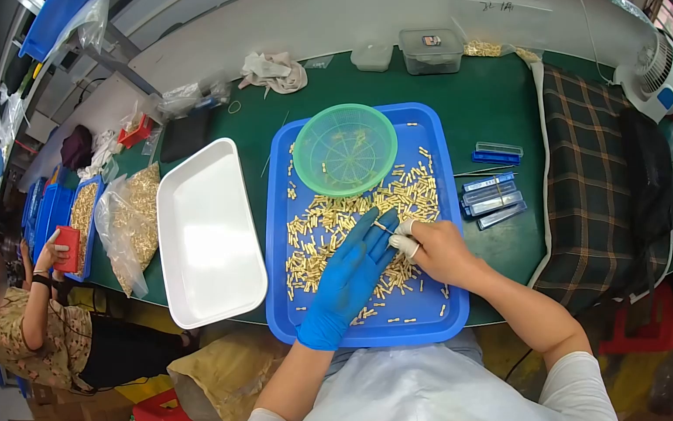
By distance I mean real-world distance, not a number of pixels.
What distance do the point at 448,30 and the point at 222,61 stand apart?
526 millimetres

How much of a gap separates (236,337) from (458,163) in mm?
917

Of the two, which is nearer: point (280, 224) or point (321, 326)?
point (321, 326)

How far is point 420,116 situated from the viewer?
1.455 ft

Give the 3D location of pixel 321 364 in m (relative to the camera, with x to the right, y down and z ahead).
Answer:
(-0.021, 0.209, 0.323)

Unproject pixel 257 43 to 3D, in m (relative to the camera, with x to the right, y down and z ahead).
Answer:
(-0.189, -0.402, 0.533)

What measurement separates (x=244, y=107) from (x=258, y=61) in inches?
4.64

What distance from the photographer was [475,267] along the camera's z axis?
29.3cm

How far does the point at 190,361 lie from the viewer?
0.68 meters

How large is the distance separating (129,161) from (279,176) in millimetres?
655

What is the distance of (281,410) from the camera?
0.30 metres

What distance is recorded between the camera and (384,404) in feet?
0.72

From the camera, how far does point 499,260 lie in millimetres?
360

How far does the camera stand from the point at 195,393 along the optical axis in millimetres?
742

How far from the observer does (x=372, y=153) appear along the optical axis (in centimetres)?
45.1

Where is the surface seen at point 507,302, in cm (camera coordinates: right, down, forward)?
(22.6, 12.0, 28.5)

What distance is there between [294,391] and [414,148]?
0.42 m

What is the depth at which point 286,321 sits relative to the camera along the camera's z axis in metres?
0.40

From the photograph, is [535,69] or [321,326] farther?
[535,69]

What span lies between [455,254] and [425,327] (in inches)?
5.44
